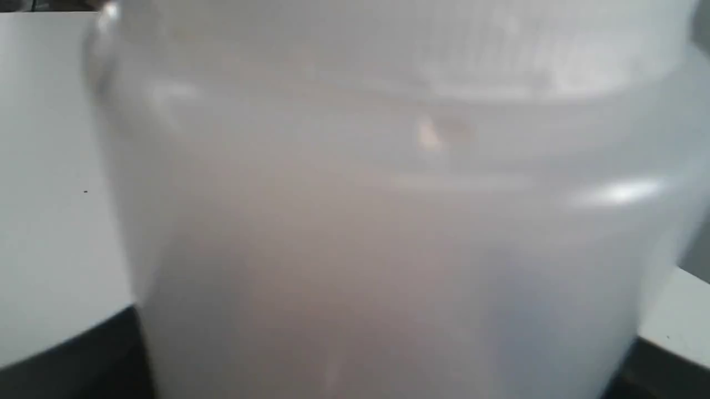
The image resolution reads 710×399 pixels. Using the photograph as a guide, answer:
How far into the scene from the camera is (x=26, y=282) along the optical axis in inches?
9.68

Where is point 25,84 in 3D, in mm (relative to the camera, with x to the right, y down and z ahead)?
(-287, -90, 432)

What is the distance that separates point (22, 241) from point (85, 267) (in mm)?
42

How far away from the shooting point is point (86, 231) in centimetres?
28.6

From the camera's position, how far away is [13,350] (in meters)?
0.212

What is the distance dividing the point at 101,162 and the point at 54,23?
338 millimetres

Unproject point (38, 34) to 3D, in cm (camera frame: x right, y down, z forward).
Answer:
(-34.7, -16.8, 54.3)

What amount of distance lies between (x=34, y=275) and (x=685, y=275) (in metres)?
0.428

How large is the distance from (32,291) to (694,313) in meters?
0.397

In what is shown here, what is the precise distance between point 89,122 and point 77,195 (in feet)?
0.352

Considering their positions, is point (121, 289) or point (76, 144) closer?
point (121, 289)

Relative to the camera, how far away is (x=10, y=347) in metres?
0.213

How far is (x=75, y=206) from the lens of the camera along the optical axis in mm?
303

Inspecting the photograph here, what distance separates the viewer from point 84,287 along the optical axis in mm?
250

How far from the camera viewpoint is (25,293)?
0.240 meters

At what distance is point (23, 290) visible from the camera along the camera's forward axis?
0.241 metres

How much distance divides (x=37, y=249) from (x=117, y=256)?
40mm

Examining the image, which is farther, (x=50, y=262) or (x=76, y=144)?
(x=76, y=144)

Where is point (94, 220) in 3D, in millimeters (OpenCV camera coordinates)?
(-155, 20, 296)

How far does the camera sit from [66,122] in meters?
0.389
